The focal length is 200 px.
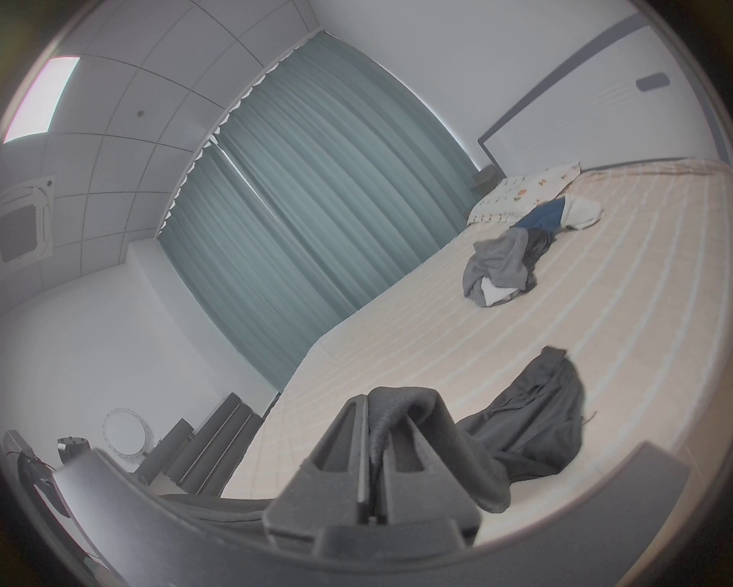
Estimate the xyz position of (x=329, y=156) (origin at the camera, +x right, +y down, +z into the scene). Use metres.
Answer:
(-0.315, -1.197, 1.499)

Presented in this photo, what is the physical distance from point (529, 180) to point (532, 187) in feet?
0.373

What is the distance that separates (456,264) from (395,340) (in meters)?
0.496

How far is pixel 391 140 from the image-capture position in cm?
141.3

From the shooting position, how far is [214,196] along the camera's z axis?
1.698 meters

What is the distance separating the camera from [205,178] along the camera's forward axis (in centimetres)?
163.6

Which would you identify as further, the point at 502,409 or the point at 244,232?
the point at 244,232

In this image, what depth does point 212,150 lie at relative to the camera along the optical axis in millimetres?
1531

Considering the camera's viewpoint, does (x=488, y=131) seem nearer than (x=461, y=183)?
Yes

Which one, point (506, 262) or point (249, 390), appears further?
point (249, 390)

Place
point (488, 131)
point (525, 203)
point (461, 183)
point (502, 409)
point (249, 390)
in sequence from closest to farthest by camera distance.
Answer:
1. point (502, 409)
2. point (525, 203)
3. point (488, 131)
4. point (461, 183)
5. point (249, 390)

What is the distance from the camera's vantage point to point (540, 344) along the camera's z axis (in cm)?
29.1

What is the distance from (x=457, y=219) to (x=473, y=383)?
158.1 centimetres

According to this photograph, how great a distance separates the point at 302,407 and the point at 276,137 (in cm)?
216.8

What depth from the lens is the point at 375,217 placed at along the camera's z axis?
1636 mm

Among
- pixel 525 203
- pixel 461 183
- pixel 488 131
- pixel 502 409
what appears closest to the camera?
pixel 502 409

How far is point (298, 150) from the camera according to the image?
4.915 feet

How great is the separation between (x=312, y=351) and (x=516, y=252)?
4.617ft

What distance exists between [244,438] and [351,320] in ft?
6.204

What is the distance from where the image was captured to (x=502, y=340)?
1.222 ft

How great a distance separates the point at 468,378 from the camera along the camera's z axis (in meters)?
0.363

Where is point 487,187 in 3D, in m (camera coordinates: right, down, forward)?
(0.986, -0.857, 1.320)

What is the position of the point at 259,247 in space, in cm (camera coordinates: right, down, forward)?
(-107.3, -46.5, 183.0)
